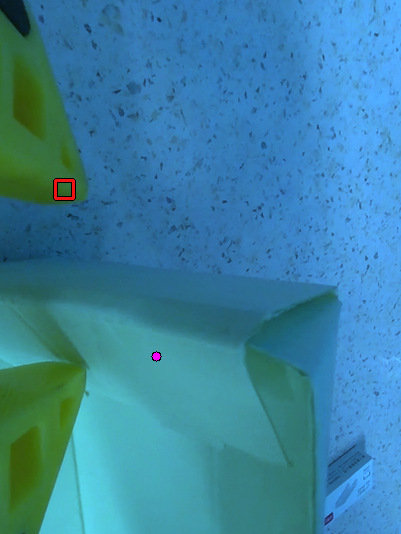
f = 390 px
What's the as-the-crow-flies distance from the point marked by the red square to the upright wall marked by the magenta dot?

42 mm

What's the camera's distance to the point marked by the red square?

83 mm

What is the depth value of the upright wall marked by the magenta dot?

68 mm

